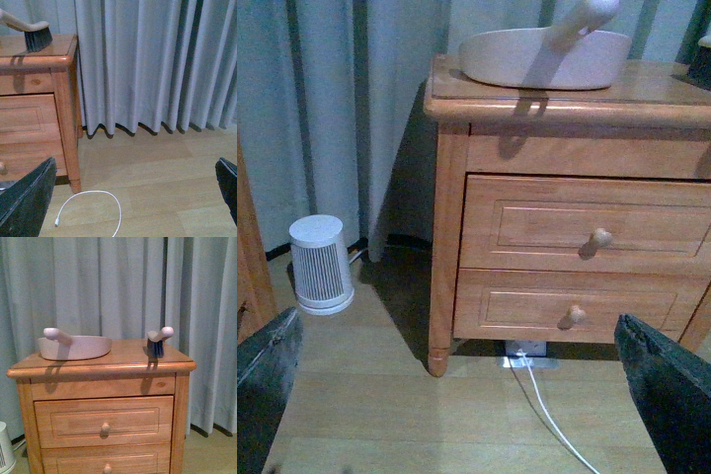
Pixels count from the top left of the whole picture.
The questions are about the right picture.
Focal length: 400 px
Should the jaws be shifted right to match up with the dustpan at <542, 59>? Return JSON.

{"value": true}

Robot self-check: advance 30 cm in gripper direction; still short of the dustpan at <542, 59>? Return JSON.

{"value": true}

